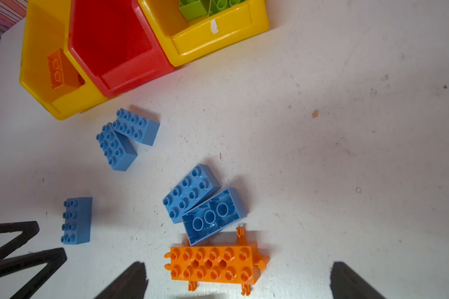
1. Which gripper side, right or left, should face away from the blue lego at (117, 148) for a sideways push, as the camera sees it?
right
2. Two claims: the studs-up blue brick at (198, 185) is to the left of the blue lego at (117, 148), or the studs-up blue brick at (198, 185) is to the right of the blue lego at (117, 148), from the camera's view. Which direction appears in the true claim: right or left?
right
